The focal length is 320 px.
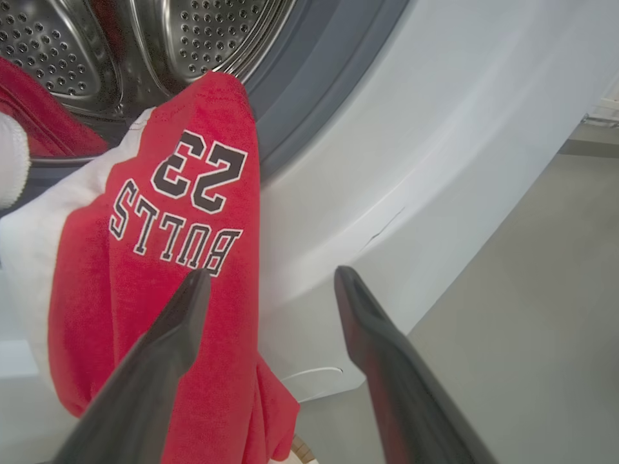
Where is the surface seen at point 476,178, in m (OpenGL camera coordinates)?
(0.098, 0.032, -0.200)

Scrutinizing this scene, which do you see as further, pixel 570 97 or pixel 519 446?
pixel 519 446

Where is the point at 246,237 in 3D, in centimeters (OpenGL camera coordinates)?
(-3.1, -0.3, -15.1)

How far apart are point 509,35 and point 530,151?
0.07 metres

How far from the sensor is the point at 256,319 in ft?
0.54

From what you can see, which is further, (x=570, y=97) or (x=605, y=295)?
(x=605, y=295)

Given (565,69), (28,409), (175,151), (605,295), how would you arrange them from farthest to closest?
(605,295), (28,409), (565,69), (175,151)

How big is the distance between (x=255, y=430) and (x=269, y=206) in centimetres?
14.3

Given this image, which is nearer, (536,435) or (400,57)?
(400,57)

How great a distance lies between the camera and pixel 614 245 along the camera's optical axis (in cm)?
97.7

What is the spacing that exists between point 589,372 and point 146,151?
2.603 feet

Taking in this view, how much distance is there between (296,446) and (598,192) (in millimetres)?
1501

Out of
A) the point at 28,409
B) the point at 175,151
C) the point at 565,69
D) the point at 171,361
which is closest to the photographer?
the point at 171,361

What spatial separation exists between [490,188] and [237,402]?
199 mm

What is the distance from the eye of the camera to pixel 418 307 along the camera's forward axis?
0.30 m

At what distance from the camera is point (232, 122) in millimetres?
143

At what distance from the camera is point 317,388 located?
383mm

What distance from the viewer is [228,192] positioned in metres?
0.14

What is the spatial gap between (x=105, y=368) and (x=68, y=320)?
3.5cm

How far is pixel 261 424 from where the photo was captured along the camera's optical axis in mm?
198

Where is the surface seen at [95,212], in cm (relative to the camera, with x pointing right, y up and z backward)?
(-10.2, 1.0, -13.9)

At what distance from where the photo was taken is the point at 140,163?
14.1 centimetres

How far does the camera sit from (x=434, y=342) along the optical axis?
21.99 inches
